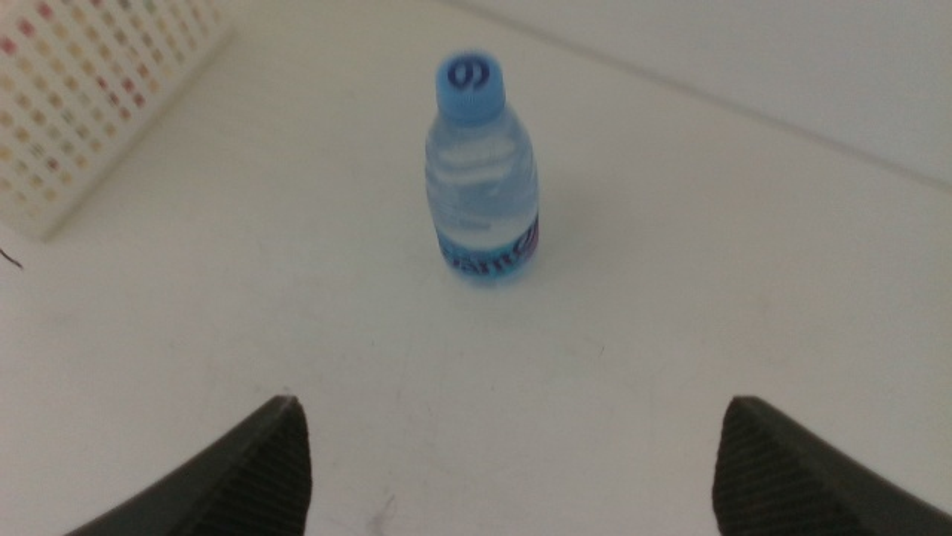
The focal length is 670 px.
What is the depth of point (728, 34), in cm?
45.9
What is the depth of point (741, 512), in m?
0.107
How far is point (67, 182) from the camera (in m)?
0.471
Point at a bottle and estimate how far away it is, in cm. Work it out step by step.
Position in the image: (481, 161)
Endpoints: (426, 166), (534, 166)
Apparent span = 534 − 426 = 108 px
Physical span ≈ 5.6 cm
Depth = focal length × physical span / apparent span = 670 × 5.6 / 108 = 34.7 cm
